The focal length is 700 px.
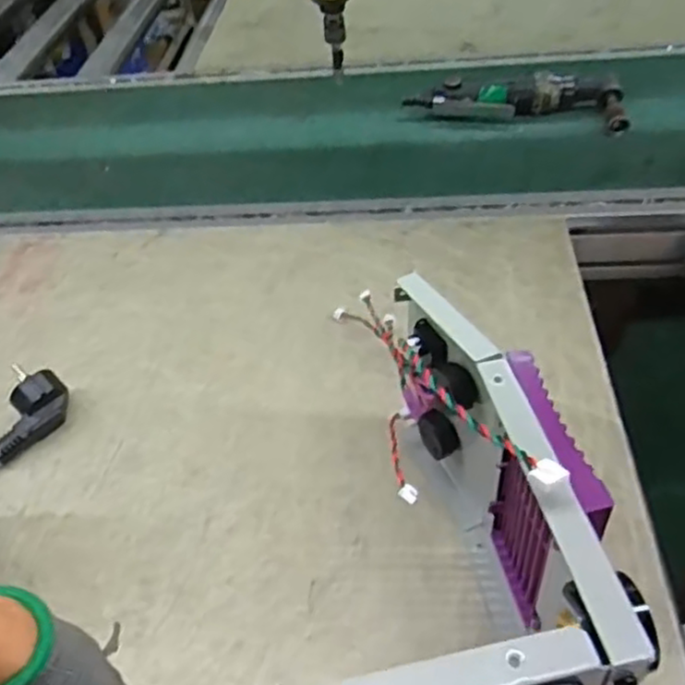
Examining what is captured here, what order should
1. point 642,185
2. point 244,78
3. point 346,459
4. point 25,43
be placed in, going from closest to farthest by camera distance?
point 346,459 < point 642,185 < point 244,78 < point 25,43

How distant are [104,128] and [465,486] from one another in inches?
26.94

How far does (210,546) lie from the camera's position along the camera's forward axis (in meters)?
0.443

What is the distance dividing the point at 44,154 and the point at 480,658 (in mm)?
806

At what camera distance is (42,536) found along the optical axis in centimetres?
46.0

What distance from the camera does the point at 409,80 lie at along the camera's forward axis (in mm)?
883

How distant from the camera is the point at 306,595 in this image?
0.412 meters

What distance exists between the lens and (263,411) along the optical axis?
51.5cm

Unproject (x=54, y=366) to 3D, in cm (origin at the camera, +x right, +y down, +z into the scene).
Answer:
(-23.3, 1.9, 57.2)

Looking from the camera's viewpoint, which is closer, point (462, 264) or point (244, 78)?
point (462, 264)

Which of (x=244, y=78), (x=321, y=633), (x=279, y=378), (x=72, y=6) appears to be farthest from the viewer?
(x=72, y=6)

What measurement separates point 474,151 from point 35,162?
51.4cm

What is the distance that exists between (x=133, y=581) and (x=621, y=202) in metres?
0.540

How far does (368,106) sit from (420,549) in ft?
1.921

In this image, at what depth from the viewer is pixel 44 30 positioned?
1.228 meters

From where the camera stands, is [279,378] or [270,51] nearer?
[279,378]

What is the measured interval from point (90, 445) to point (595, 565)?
0.375 m

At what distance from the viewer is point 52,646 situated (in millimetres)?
259

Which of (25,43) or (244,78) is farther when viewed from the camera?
(25,43)

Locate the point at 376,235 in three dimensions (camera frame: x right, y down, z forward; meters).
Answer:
(0.031, -0.099, 0.654)

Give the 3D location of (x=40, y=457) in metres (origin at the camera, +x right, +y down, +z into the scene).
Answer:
(-0.217, 0.082, 0.505)

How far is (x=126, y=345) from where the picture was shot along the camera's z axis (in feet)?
1.911

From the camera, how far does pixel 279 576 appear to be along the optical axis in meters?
0.422
